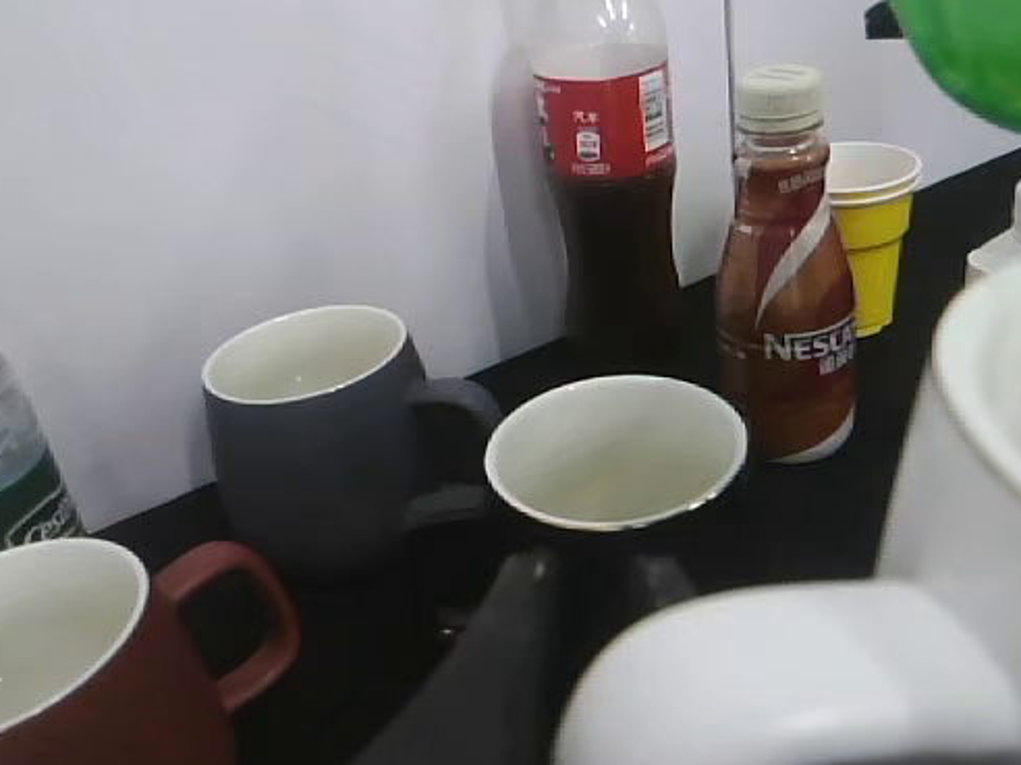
Does the red mug appear somewhere other than left of the photo's centre?
No
If you stood opposite the camera facing the lens, which side is the bottle at (785,303) on, right or left?
Left
For a person standing where the camera is and facing the same way, which hand, left or right, is farther from the red mug?
Right
Suppose someone stood far beyond both objects, looking straight back toward the camera. Which would be nearer to them, the red mug or the bottle at (785,303)?
The bottle
